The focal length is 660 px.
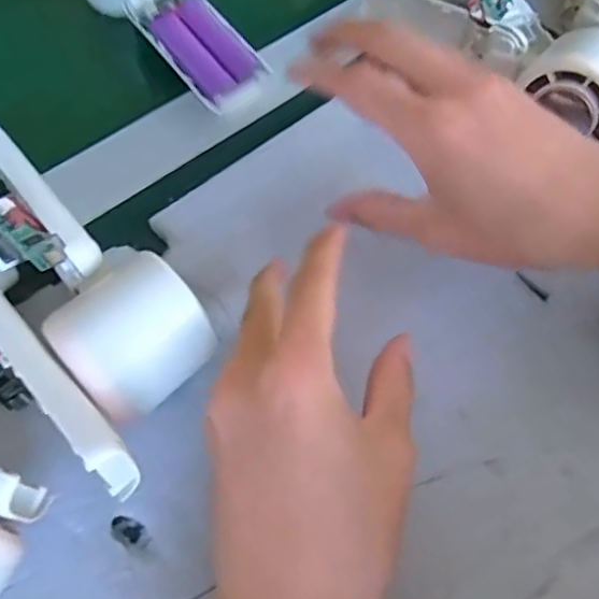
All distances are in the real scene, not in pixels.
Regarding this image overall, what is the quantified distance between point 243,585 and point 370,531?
0.04 metres

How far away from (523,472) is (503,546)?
0.103 ft

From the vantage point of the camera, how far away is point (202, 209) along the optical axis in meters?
0.34

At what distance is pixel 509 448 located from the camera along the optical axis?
11.90 inches

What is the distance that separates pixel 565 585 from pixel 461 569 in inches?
1.60

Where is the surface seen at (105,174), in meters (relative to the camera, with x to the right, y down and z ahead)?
(-0.109, -0.070, 0.360)

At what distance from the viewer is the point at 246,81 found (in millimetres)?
360

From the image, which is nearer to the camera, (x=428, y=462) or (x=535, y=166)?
(x=535, y=166)

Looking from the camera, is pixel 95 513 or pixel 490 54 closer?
pixel 95 513

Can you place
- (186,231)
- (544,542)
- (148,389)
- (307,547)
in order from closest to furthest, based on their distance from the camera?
1. (307,547)
2. (148,389)
3. (544,542)
4. (186,231)

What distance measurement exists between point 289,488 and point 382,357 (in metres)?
0.07

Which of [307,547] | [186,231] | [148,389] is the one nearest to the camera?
[307,547]

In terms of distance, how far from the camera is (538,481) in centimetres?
29.7

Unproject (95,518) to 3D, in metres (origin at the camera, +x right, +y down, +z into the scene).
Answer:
(-0.084, 0.089, 0.279)

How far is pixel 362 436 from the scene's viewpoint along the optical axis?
0.23 metres

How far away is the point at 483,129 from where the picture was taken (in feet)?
0.84

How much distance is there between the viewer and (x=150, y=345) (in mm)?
258

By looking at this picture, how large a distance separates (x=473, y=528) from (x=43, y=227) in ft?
0.73

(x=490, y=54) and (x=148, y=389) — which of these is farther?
(x=490, y=54)

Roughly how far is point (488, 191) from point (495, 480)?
0.410 feet

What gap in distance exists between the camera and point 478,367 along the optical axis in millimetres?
315

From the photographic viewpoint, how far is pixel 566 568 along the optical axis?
0.937 ft

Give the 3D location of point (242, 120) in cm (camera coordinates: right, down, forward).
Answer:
(-3.2, -10.0, 36.1)
